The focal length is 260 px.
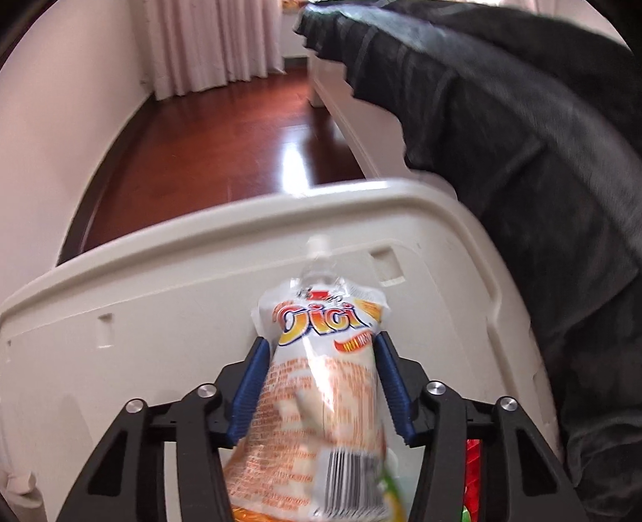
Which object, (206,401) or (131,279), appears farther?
(131,279)

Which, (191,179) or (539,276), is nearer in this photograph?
(539,276)

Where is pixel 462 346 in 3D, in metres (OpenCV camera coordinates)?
(0.097, 0.057, 0.148)

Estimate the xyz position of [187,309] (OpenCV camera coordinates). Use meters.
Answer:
(-0.092, 0.032, 0.157)

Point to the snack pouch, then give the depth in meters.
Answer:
(320, 389), 0.082 meters

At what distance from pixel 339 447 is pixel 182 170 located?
98.0 centimetres

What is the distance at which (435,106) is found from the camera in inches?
8.59

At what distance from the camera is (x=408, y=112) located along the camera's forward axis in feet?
0.941

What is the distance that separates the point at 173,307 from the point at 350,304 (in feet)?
0.407

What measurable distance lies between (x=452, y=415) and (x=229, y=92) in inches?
62.96

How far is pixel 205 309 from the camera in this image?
0.157 metres

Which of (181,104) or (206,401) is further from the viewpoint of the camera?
(181,104)

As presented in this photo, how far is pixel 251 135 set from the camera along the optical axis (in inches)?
35.49

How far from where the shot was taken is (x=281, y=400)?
8.2 centimetres

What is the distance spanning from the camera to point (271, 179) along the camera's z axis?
2.496ft

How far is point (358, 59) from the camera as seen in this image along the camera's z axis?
34.3cm

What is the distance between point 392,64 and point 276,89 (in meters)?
1.162

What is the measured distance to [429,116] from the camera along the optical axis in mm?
234
